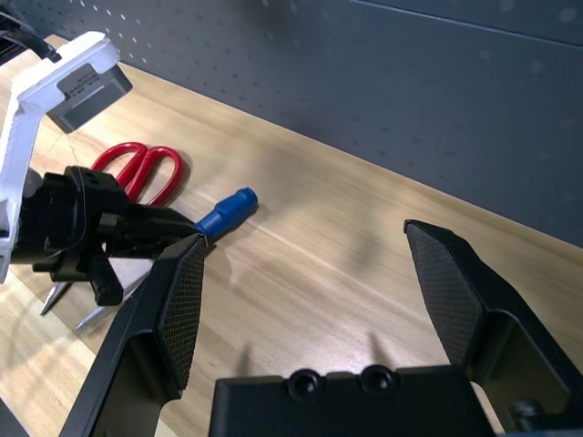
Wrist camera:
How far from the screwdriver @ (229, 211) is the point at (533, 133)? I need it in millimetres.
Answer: about 221 millimetres
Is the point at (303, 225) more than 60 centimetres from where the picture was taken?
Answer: no
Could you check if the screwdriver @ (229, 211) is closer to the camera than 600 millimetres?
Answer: yes
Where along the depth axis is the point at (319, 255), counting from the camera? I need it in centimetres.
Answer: about 27.3 centimetres
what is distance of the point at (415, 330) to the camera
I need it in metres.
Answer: about 0.240 metres
